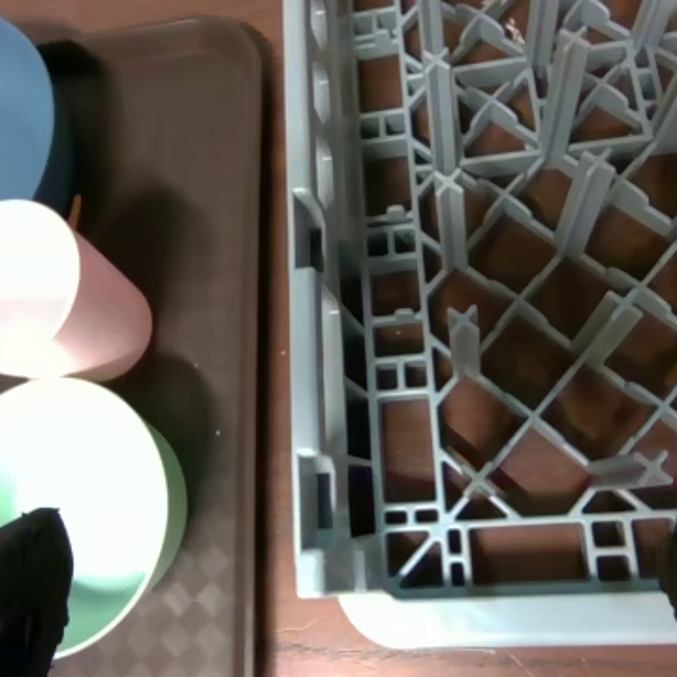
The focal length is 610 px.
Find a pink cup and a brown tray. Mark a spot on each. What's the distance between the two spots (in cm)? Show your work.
Pink cup: at (34, 313), depth ≈ 29.1 cm
Brown tray: at (160, 83), depth ≈ 37.3 cm
Offset across the image ≈ 14.8 cm
Depth offset = 37.3 − 29.1 = 8.2 cm
Distance = √(offset across the image² + depth offset²) = √(14.8² + 8.2²) = 16.9 cm
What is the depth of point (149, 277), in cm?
34.0
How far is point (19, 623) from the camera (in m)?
0.083
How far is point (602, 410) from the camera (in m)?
0.279
